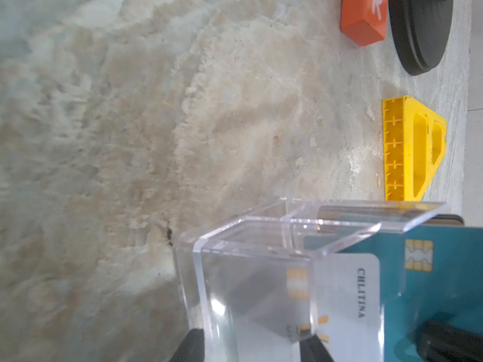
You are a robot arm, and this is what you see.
- Scanning sideways across the image, starting from which edge, left or right, would the round-based stand at 420,6 turn up sooner?
- right
- When the round-based stand at 420,6 is dragged toward the photo's centre, which side of it leads, left or right?
- left
